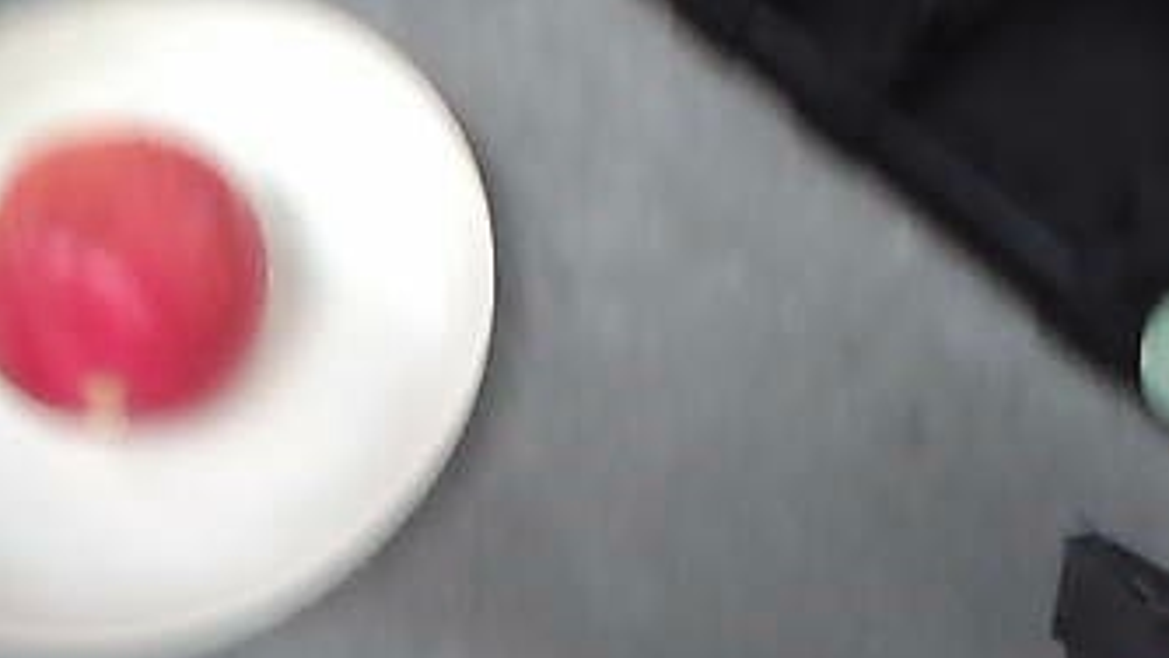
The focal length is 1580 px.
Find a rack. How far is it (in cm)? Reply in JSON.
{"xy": [971, 50], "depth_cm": 48.3}
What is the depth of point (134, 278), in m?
0.387
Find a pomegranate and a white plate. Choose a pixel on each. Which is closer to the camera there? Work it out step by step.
Pomegranate: at (113, 274), depth ≈ 38.6 cm
White plate: at (341, 397), depth ≈ 44.4 cm
Compare the depths: 38.6 < 44.4
Closer: pomegranate
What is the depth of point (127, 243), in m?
0.388
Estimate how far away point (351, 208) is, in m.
0.472
